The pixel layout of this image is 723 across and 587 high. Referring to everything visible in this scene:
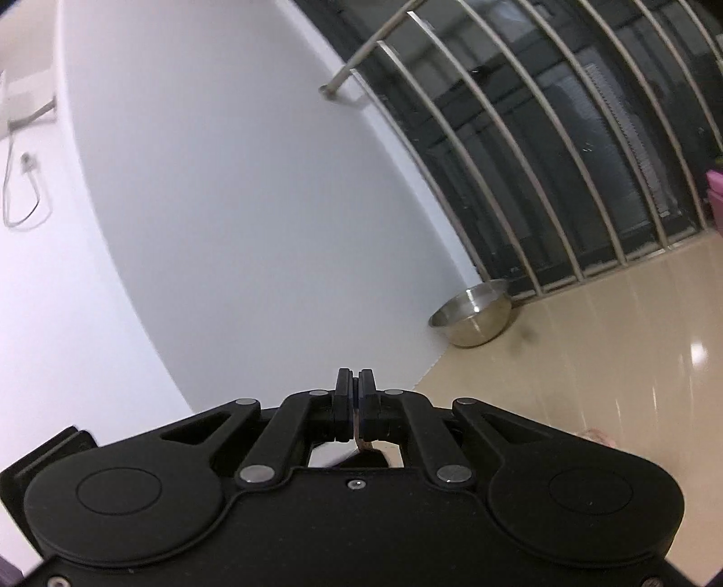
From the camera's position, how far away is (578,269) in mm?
745

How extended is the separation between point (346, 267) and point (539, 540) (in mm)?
760

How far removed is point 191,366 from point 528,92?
98.2 cm

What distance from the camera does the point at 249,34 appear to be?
2.724ft

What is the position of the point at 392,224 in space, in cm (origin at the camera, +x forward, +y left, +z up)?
(93.0, -10.2, 21.6)

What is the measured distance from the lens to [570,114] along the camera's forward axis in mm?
616

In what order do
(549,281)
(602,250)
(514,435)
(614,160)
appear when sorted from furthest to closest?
(549,281) → (602,250) → (614,160) → (514,435)

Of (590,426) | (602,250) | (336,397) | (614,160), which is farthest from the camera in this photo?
(602,250)

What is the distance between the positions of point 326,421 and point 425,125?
1020 millimetres

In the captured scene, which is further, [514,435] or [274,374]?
[274,374]

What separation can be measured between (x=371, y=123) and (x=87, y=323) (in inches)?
39.36

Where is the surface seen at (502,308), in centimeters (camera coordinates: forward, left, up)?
(78.2, -36.1, -1.7)

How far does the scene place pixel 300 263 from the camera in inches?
28.27

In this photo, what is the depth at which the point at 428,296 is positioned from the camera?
0.935 m

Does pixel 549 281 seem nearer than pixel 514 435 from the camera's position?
No

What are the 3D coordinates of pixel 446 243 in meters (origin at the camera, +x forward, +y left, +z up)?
(1.056, -0.291, 0.187)

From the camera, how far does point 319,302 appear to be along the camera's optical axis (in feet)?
2.364

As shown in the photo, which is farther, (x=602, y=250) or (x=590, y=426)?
(x=602, y=250)

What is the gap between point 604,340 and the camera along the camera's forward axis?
475mm

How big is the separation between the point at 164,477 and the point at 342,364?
2.183 feet

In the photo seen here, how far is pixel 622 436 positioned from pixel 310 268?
0.649 meters

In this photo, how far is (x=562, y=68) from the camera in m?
0.572

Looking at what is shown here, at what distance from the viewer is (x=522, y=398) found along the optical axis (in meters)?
0.501
